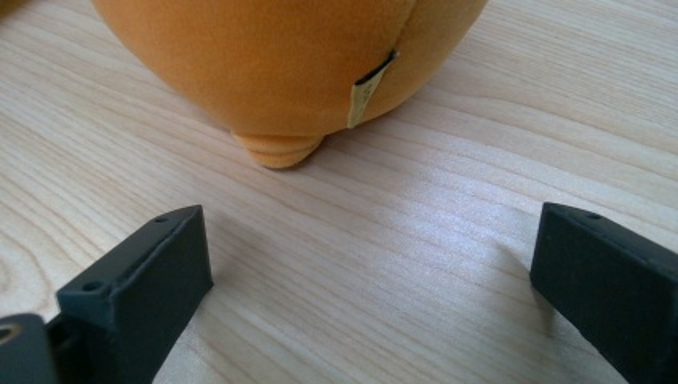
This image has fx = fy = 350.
Q: Measure how much further back the point at x=448, y=356 is relative to the point at x=418, y=36. Use metres. Just the number.
A: 0.021
Q: Give me the range from the camera to the point at x=287, y=237. Use metres. Just the number.
A: 0.108
Q: Please report the distance between the lens and the point at x=279, y=352. Use metres. Just the number.
A: 0.093
